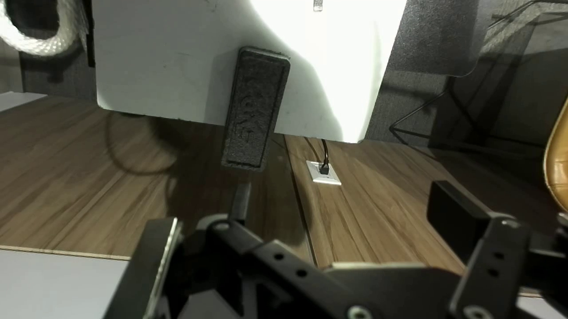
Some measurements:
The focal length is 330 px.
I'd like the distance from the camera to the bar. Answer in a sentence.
The z-distance from the camera to the bar is 34.1 cm.

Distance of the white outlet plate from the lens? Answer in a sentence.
Seen from the camera, the white outlet plate lies at a depth of 99.3 cm.

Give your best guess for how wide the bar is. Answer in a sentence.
From the image, the width of the bar is estimated at 5.1 cm.

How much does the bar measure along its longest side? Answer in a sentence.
The actual length of the bar is close to 13.2 cm.

